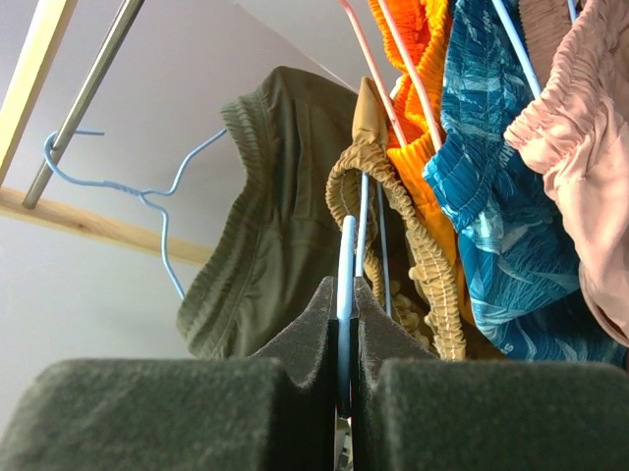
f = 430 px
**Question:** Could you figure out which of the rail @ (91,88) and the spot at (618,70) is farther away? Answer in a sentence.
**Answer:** The rail @ (91,88) is the more distant one.

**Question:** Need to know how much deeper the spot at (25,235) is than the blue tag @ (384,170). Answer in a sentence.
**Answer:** This photo doesn't show any blue tag.

